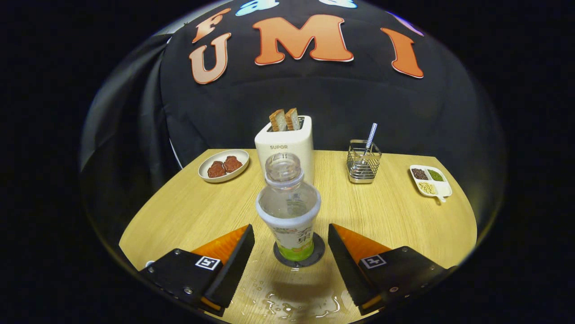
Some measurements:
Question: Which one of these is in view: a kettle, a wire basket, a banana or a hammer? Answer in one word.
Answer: Basket

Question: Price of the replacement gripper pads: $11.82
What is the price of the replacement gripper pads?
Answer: $11.82

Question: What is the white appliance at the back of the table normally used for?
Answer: It is used for toasting slices of bread.

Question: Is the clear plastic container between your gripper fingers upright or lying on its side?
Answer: Upright

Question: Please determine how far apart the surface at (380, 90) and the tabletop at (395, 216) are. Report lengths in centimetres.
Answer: 43.9

